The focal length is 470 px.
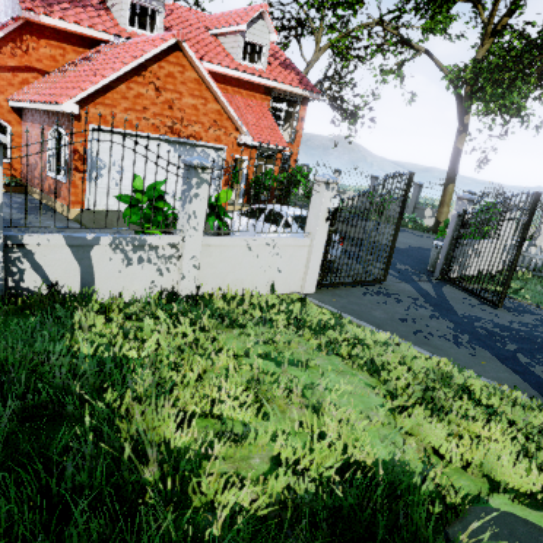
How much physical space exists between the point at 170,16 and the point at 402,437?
78.5 feet

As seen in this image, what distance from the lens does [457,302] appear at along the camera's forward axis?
12.4 metres

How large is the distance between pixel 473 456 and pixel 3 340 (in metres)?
5.37

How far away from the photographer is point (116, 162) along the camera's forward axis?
14.9m

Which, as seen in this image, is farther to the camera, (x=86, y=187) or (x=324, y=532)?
(x=86, y=187)

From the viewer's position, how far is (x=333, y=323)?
8706 mm

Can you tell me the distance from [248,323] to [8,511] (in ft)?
16.1

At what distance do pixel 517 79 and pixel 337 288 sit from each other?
42.3 ft

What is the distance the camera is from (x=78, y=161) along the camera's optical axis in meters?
14.0

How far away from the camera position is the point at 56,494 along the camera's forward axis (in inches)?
117

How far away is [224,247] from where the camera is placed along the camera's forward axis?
29.4ft

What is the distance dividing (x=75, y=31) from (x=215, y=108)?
667 centimetres

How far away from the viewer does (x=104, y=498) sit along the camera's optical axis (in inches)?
120

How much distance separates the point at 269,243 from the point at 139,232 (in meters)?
2.66

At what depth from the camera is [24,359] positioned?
469 cm

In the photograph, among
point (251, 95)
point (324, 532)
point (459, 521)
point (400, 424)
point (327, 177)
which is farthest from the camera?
point (251, 95)

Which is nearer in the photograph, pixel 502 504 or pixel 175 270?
pixel 502 504

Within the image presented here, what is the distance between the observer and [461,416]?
18.9 ft

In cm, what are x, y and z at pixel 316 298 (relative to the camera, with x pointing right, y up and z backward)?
(96, -64, -1056)

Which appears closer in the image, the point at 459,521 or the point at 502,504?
the point at 459,521

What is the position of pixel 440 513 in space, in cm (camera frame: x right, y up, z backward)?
(150, -218, -420)

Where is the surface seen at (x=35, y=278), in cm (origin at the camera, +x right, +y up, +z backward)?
(-356, -11, -675)

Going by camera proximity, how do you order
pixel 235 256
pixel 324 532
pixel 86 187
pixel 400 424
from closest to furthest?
pixel 324 532 < pixel 400 424 < pixel 235 256 < pixel 86 187
